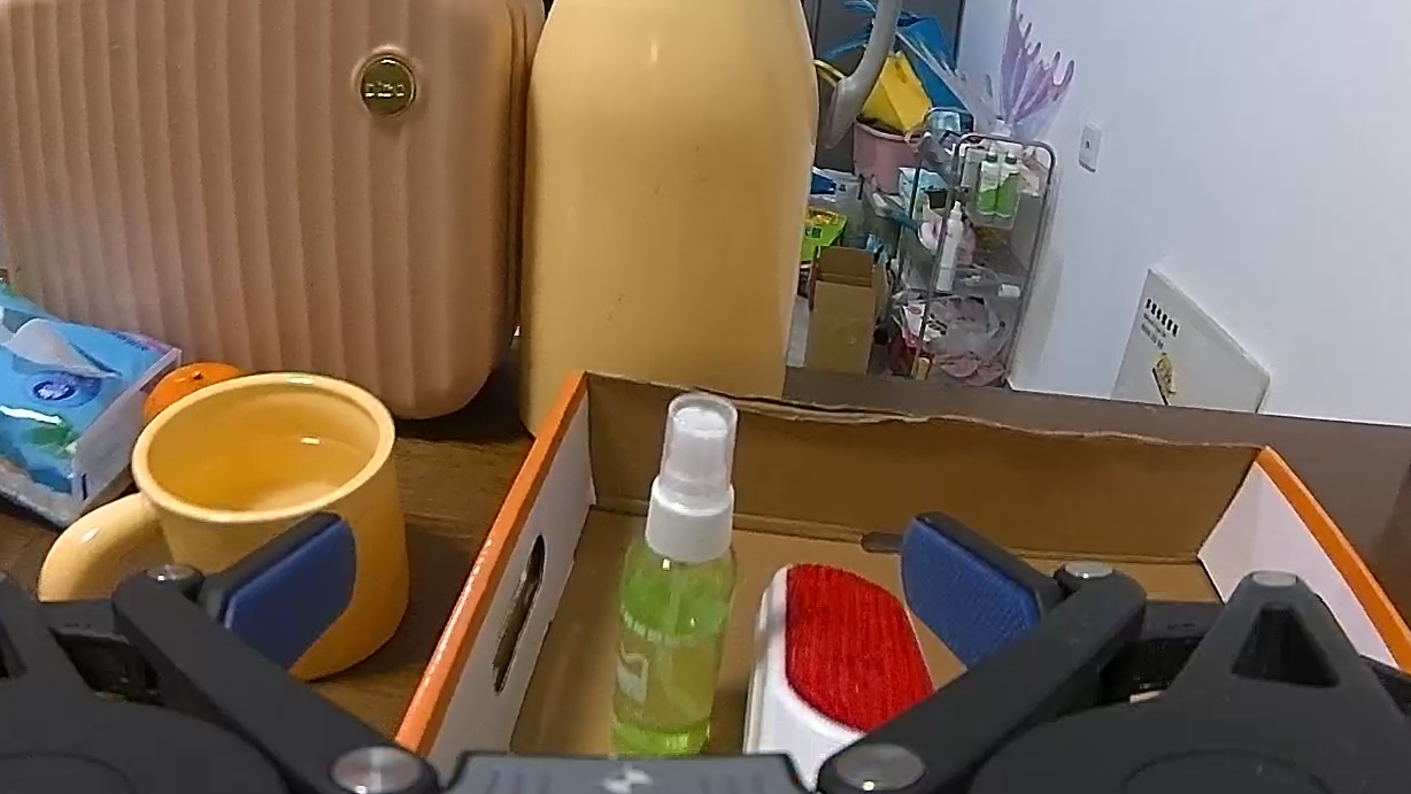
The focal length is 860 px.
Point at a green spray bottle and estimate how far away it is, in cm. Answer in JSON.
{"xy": [677, 599], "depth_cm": 22.2}
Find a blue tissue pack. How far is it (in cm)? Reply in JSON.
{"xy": [15, 380], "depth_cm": 30.8}
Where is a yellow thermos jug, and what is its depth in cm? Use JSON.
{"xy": [668, 141], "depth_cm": 35.7}
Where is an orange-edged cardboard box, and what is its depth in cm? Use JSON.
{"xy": [910, 462], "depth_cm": 34.8}
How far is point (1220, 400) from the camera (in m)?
1.03
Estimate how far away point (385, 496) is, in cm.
27.9
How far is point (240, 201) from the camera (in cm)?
37.3
